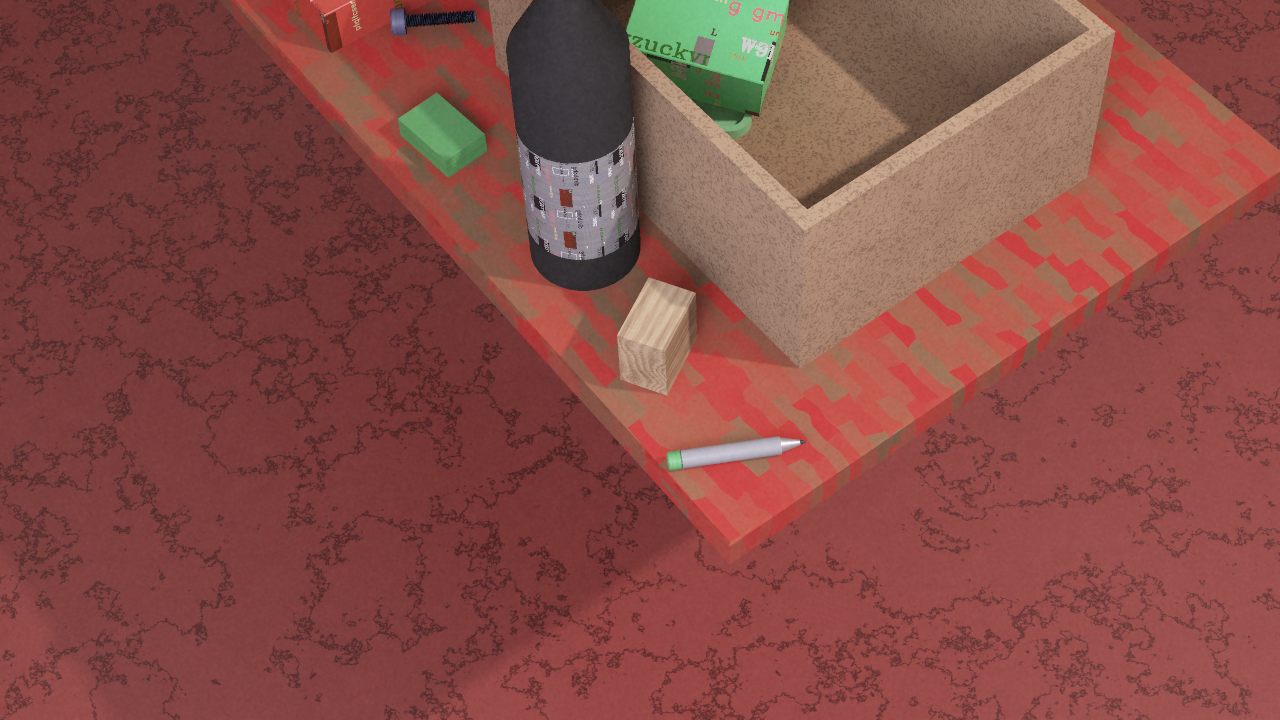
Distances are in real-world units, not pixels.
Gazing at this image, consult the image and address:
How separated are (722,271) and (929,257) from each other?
0.523 ft

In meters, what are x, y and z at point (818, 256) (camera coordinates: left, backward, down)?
(-0.128, -1.641, -0.074)

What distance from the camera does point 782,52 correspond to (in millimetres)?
1925

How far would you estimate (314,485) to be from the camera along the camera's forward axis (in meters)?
2.45

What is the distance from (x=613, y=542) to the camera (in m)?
2.40

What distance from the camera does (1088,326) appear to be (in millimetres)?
2534

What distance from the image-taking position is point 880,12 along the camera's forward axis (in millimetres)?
1944

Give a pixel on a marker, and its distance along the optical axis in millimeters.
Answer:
[730,452], 1686 millimeters

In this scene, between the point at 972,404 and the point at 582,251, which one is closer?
the point at 582,251

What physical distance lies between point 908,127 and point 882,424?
291 millimetres

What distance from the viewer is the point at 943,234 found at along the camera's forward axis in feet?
5.72

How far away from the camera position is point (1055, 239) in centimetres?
180.5

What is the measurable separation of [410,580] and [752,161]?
2.905ft

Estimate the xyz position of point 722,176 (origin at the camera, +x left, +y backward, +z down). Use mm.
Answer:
(-60, -1670, -134)

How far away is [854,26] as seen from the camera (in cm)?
193.9

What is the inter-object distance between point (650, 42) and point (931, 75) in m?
0.25

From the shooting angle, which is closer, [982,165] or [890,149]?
[982,165]

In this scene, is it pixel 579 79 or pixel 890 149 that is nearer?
pixel 579 79
